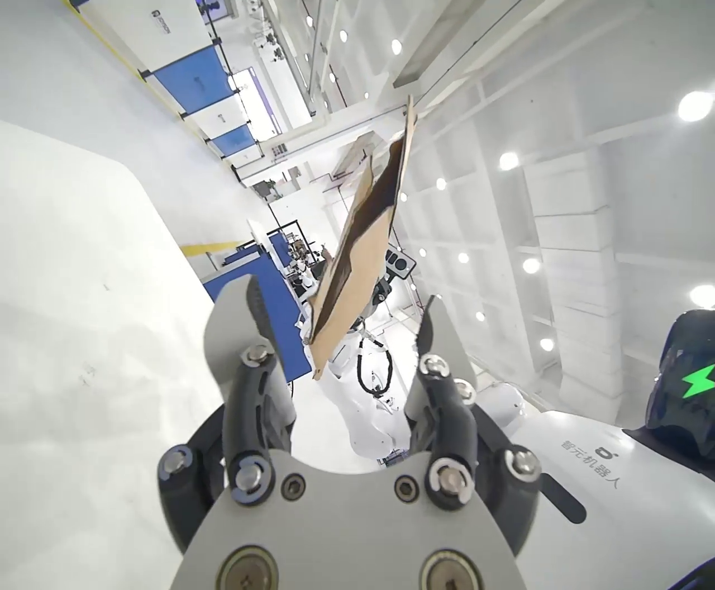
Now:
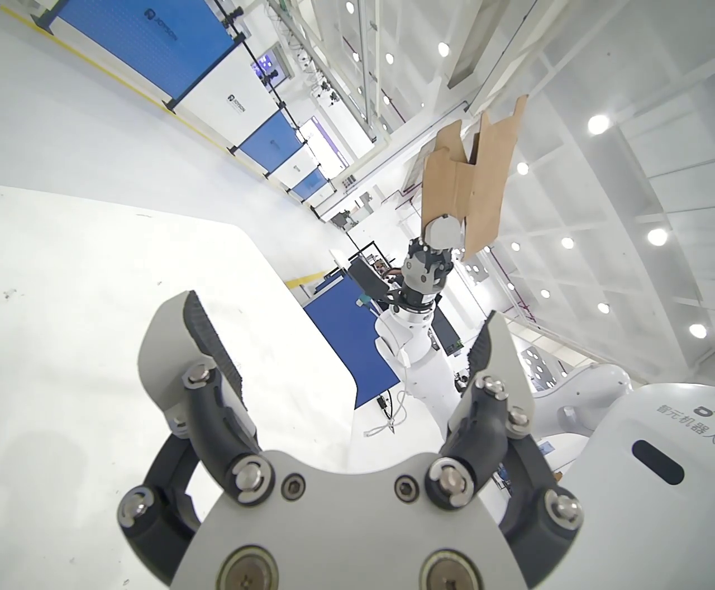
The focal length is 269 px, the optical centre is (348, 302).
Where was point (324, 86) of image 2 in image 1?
[269, 38]
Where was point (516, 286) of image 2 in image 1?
[417, 288]
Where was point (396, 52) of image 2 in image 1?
[351, 31]
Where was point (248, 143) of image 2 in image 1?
[166, 71]
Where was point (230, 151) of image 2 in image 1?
[141, 74]
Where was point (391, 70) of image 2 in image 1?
[342, 48]
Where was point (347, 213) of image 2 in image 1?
[272, 184]
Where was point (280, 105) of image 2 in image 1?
[215, 41]
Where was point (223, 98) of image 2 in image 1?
[146, 10]
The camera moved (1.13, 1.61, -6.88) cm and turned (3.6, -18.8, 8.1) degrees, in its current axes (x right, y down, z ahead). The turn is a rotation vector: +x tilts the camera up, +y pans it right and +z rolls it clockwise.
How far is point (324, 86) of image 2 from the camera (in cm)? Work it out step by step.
Match in image 1: (269, 38)
Lens distortion: too large to triangulate
Depth ≈ 584.5 cm
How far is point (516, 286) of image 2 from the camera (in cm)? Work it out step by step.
Match in image 1: (417, 288)
Lens distortion: small
Without the rotation = (417, 288) rotated by (-3.6, 18.8, -8.1) degrees = (521, 286)
Shift in x = 521 − 516 = 5 px, too small to triangulate
Depth ≈ 646.5 cm
